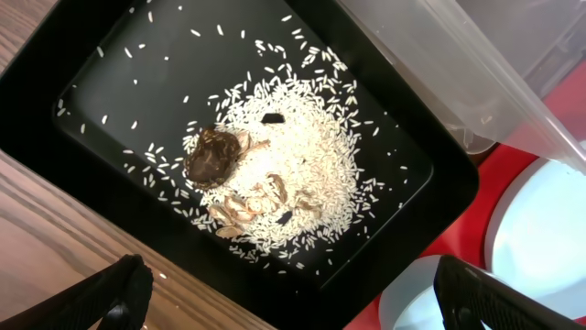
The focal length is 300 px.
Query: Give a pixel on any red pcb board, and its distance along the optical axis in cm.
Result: Red pcb board not visible.
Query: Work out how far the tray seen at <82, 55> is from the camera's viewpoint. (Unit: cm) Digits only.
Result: 18.4
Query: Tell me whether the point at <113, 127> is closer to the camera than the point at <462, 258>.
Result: Yes.
